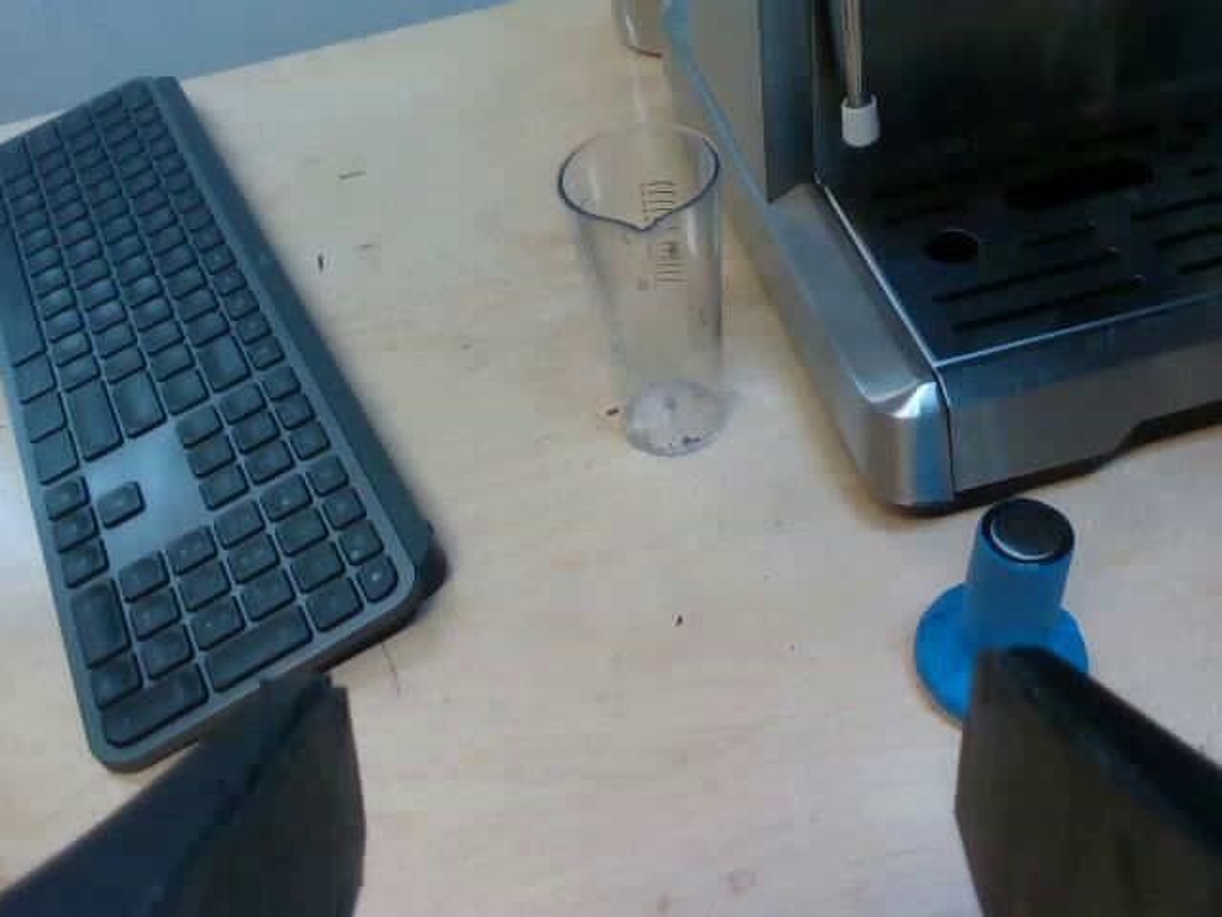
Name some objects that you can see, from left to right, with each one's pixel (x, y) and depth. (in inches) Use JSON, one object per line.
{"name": "black keyboard", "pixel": [218, 512], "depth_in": 17.2}
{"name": "clear measuring cup", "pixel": [642, 199], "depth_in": 15.8}
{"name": "silver espresso machine", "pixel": [988, 235], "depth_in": 16.3}
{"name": "blue coffee tamper", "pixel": [1011, 595], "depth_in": 12.5}

